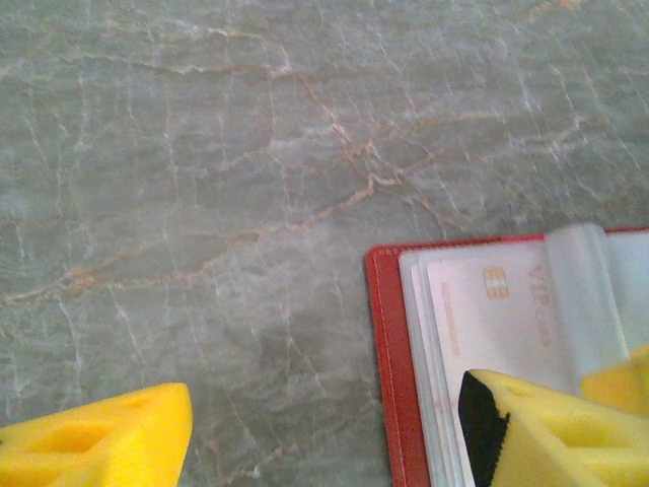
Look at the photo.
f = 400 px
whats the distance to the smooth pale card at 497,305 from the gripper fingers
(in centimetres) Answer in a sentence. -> Distance is 9.0 cm.
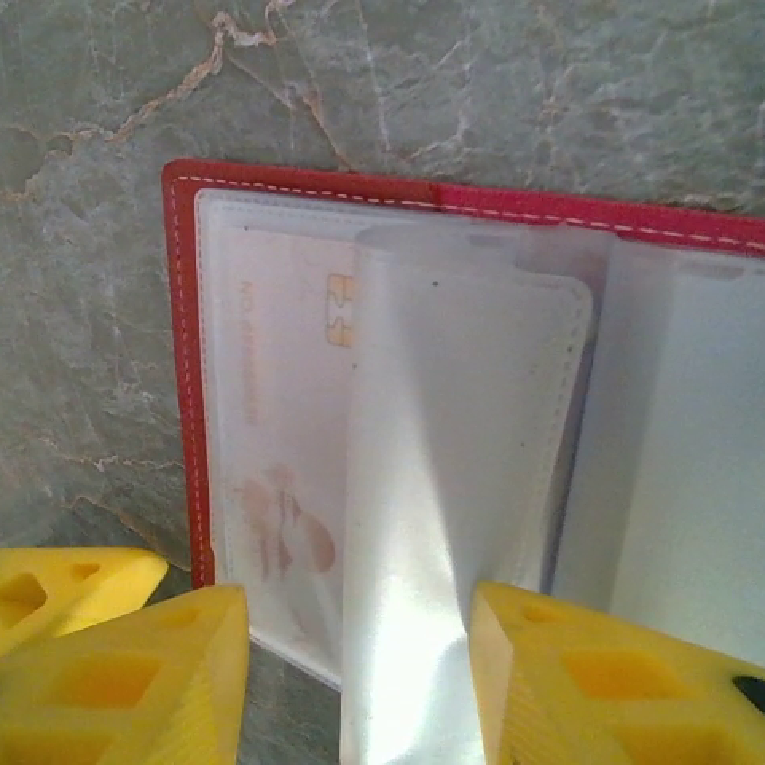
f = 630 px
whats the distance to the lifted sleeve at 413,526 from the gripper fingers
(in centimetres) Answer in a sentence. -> Distance is 1.5 cm.
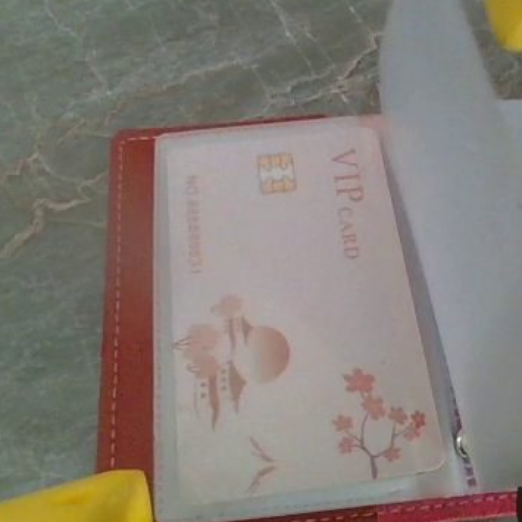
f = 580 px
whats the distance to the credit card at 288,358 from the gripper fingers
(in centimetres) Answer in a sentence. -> Distance is 3.7 cm.
